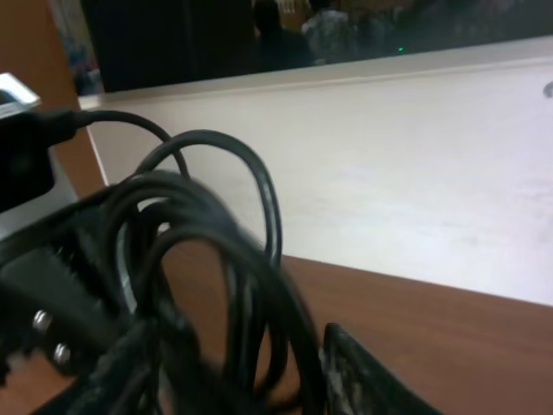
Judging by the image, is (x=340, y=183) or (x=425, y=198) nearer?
(x=425, y=198)

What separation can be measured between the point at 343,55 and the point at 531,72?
279 mm

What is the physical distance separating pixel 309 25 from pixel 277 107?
0.501 ft

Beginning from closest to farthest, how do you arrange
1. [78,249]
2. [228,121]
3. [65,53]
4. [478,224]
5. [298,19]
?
1. [78,249]
2. [478,224]
3. [298,19]
4. [228,121]
5. [65,53]

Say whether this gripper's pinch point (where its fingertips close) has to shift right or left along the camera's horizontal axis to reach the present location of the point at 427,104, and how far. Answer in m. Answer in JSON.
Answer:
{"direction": "right", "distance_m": 0.234}

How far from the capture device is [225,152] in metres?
0.817

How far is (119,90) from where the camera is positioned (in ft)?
3.243

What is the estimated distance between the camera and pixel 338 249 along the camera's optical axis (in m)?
0.776

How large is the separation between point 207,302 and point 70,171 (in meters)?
0.583

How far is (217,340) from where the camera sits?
2.081ft

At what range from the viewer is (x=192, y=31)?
2.617 ft

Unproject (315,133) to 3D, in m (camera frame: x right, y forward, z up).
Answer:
(0.069, 0.690, 0.136)

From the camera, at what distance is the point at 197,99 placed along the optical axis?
31.16 inches

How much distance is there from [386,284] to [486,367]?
0.216m

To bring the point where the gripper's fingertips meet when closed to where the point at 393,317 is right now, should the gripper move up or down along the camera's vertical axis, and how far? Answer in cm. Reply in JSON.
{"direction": "down", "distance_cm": 14.8}

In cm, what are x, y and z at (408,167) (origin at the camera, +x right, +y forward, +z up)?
(21.5, 63.4, 6.6)

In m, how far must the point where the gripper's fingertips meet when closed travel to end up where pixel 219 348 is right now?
0.566

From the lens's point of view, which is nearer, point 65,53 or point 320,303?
point 320,303

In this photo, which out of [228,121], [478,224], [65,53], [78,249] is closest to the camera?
[78,249]

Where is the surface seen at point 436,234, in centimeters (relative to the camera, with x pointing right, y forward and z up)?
(27.0, 66.0, -4.6)

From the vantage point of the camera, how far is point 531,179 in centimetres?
55.6

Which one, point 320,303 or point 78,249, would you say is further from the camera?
point 320,303

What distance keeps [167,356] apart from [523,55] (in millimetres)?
579

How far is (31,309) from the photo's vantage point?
14.5cm

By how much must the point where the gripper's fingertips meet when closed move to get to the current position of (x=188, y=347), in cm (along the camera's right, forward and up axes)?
(-2.3, 3.5, -1.5)

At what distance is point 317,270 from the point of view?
30.84 inches

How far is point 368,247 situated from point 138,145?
620 millimetres
